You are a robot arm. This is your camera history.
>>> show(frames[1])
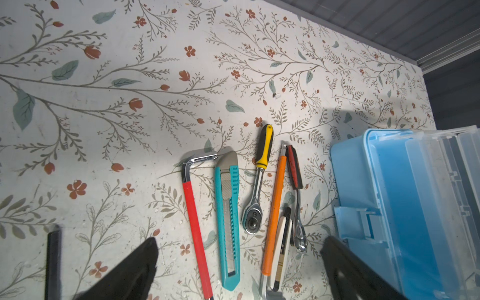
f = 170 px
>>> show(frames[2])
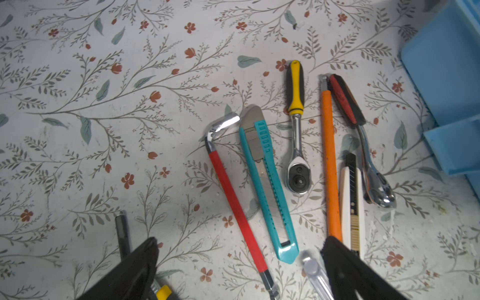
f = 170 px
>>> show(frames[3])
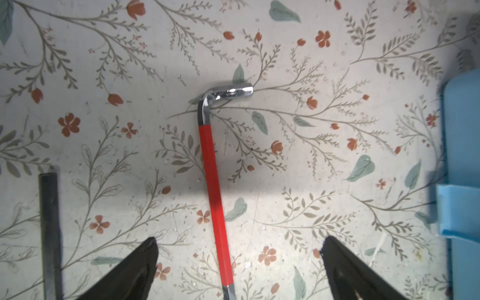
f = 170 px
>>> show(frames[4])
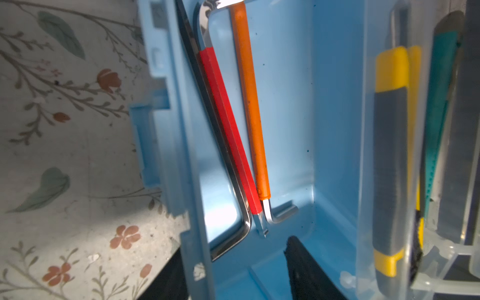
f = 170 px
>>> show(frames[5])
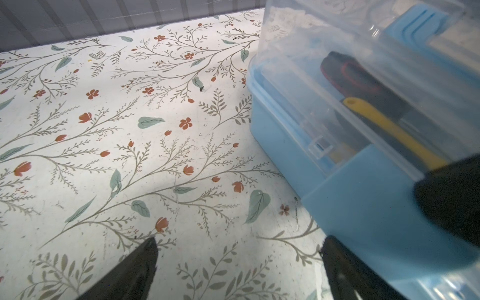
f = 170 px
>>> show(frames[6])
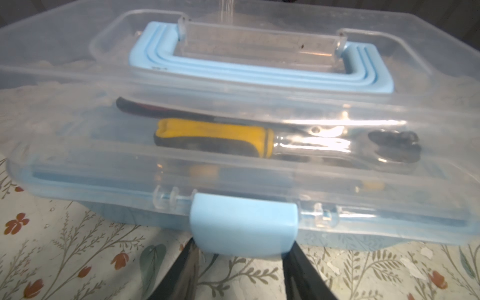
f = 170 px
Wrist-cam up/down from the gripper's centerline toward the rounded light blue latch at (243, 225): up
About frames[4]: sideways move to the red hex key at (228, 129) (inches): 0.3 left
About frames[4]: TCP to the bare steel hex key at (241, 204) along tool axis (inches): 2.1
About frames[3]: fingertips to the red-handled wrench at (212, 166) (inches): 2.5
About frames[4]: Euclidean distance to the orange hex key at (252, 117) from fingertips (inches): 3.5
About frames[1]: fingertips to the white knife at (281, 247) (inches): 7.0
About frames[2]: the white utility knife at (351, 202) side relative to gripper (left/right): right
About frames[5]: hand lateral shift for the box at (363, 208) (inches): 2.4 right
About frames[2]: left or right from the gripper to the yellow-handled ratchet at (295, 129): right
